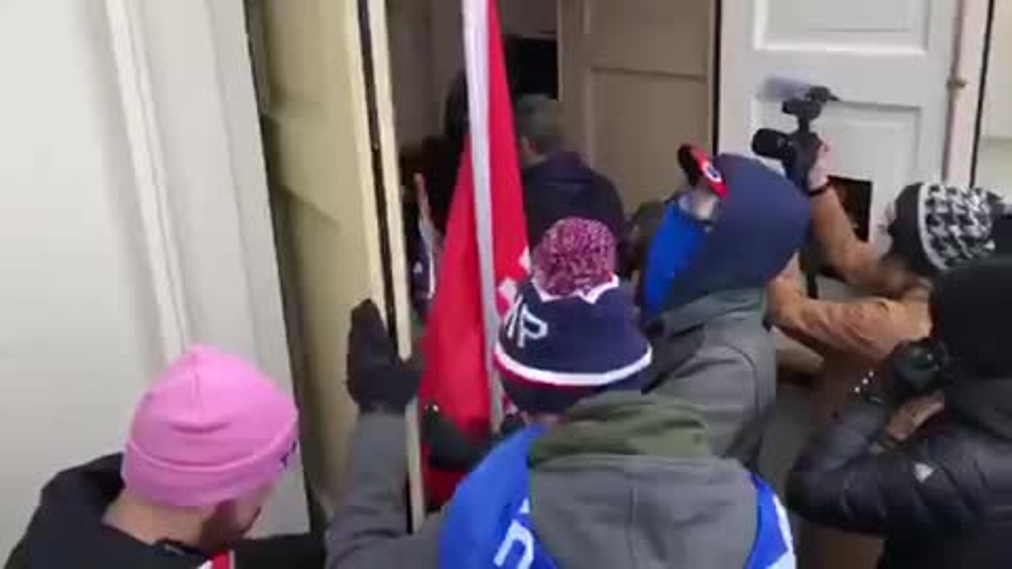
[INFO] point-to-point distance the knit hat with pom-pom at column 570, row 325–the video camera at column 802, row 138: 1.0 m
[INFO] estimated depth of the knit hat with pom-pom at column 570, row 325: 2.3 m
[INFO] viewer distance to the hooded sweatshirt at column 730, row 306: 2.7 m
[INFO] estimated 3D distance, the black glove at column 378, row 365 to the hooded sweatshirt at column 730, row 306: 0.6 m
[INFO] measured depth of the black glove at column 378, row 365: 2.5 m
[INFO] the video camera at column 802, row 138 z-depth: 3.1 m
